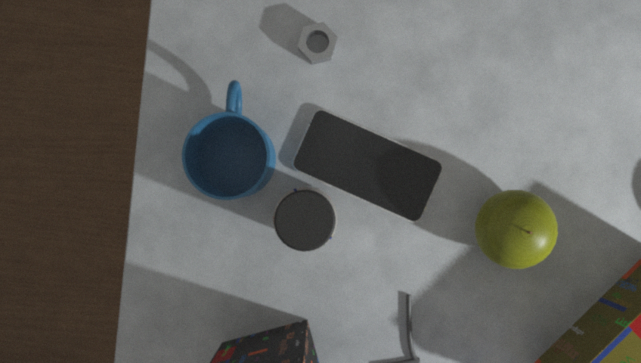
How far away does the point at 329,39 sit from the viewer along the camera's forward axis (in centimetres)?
65.3

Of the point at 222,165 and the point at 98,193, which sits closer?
the point at 222,165

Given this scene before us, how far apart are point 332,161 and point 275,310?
177 mm

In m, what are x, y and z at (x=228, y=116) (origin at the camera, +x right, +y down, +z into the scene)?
(-0.091, -0.065, 0.601)

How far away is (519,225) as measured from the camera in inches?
23.54

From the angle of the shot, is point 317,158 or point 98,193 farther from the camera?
point 98,193

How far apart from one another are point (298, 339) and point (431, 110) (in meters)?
0.286

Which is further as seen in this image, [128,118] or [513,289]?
[128,118]

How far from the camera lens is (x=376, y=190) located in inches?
26.18

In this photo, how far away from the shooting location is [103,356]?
154.3cm

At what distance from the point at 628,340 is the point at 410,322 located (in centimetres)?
21.5

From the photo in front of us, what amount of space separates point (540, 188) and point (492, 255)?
0.110m

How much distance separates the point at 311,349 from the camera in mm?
618

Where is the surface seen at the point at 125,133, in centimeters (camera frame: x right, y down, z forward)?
(-49.4, -12.2, 154.3)

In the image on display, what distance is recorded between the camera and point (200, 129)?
0.614m

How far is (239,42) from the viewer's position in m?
0.673

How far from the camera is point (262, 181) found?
598 millimetres
